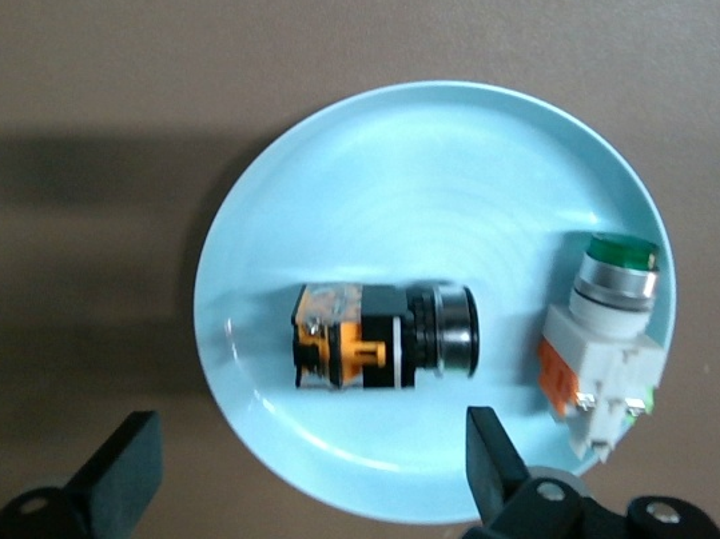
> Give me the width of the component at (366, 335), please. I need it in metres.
The width across the component at (366, 335) works out to 0.038m.
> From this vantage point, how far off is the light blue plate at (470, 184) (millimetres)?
The camera is separated from the light blue plate at (470, 184) by 201mm.
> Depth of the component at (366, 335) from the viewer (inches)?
The component at (366, 335) sits 7.1in from the camera.
